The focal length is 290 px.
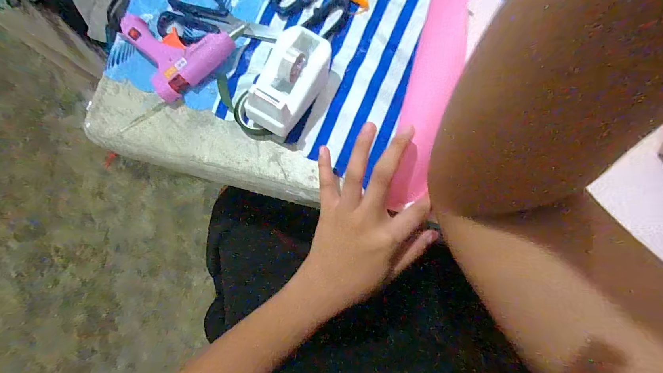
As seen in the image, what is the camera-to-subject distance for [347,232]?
254 millimetres

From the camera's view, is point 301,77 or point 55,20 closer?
point 301,77

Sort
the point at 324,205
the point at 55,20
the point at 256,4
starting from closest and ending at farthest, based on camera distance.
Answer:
the point at 324,205 → the point at 256,4 → the point at 55,20

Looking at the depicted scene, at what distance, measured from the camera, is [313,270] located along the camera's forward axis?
271 mm

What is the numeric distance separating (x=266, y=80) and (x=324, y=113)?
71 millimetres

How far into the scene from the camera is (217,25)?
0.343m

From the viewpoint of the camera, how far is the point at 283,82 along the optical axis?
0.285 metres

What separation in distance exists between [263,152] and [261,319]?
17.2 centimetres

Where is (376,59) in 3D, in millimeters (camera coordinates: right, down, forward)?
(51, -145, 326)

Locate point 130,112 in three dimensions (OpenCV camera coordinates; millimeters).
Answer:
(-239, -89, 342)

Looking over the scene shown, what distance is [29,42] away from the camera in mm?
660

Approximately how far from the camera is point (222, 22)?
344 mm

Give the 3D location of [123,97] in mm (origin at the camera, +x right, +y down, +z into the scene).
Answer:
(-252, -108, 347)

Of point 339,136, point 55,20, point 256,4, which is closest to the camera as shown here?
point 339,136

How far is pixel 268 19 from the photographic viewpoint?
345 mm

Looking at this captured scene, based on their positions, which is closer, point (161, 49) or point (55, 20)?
point (161, 49)

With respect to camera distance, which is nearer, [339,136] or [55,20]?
[339,136]

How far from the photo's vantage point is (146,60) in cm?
34.2

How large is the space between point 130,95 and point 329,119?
246 mm

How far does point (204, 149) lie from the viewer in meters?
0.325

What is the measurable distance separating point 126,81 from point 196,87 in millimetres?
97

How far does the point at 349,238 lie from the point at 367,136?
0.090 m

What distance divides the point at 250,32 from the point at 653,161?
446 millimetres
